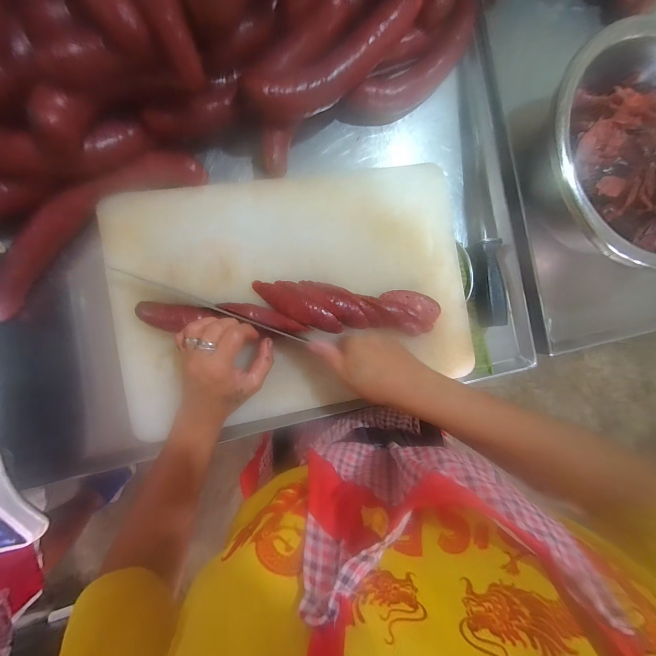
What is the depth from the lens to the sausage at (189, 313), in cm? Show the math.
Edges: (136, 316), (290, 320)
True size parallel to the image plane: about 17.8 cm
Apparent size = sqrt((290 - 136)^2 + (320 - 316)^2) = 154 px
Focal length: about 300 px
Depth = focal length * true size / apparent size = 300 * 17.8 / 154 = 34.7 cm
